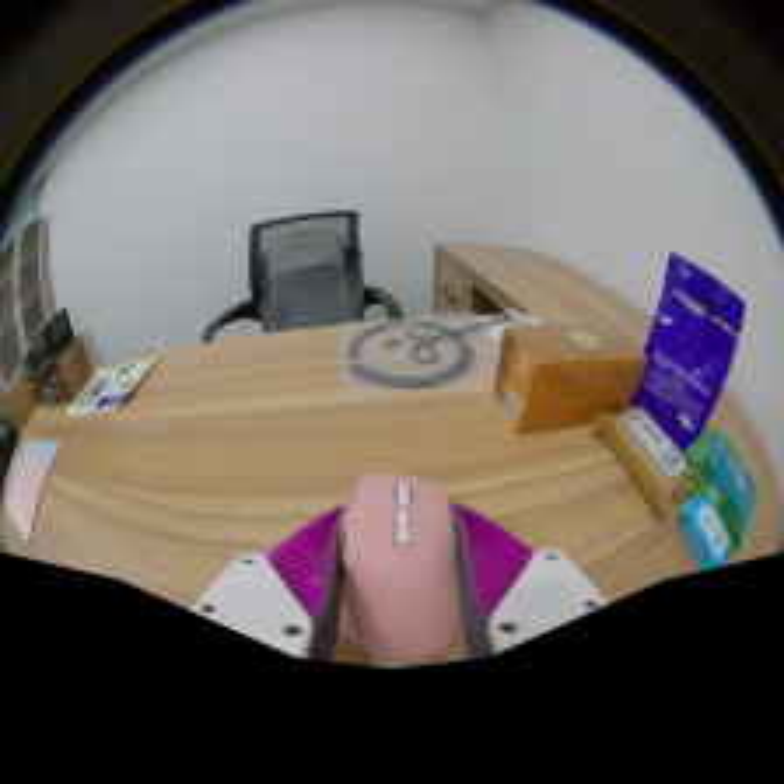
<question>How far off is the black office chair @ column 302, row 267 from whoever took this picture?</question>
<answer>Its depth is about 36.0 in.</answer>
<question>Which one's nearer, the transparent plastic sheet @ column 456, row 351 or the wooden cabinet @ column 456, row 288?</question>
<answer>Looks like the transparent plastic sheet.</answer>
